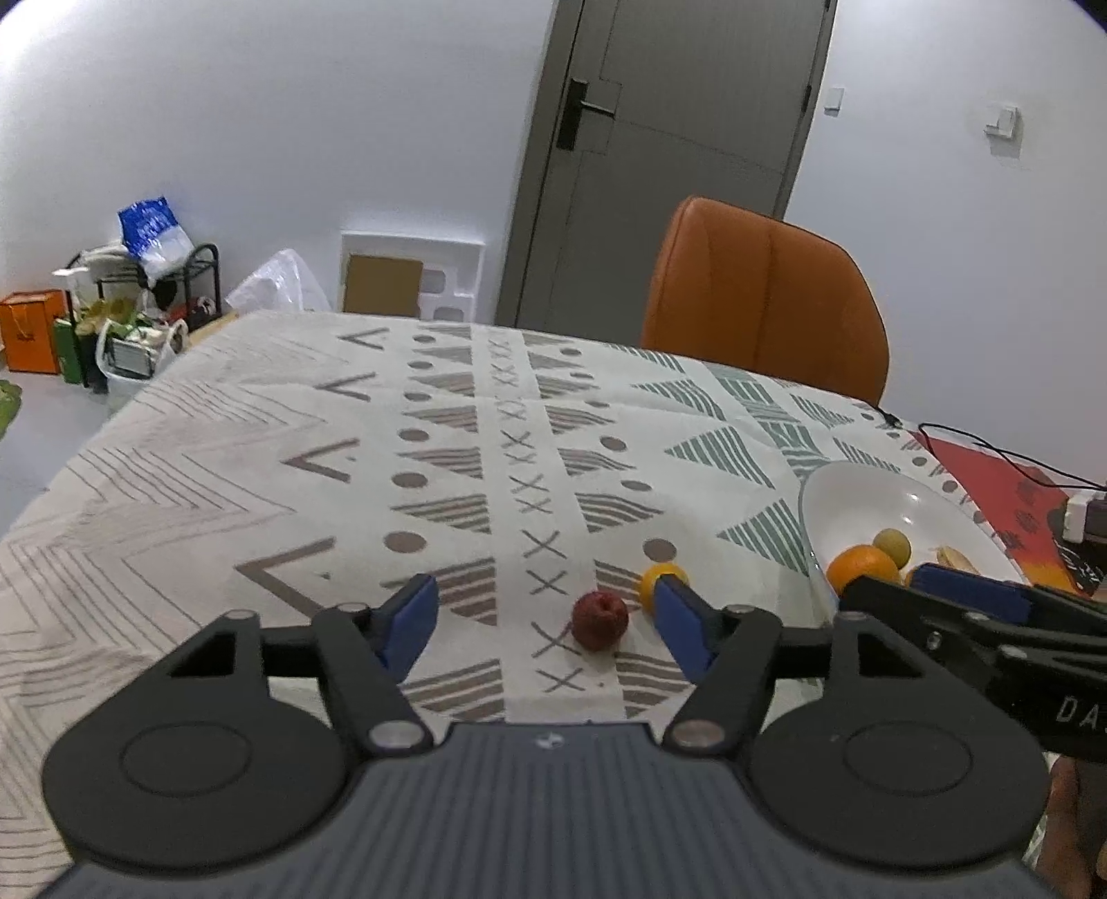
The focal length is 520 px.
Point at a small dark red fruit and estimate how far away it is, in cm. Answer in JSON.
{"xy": [598, 619], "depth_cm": 20.0}
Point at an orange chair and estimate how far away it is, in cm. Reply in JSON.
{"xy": [768, 305], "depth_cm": 74.2}
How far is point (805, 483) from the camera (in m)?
0.271
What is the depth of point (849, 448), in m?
0.404
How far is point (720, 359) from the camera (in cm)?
71.6
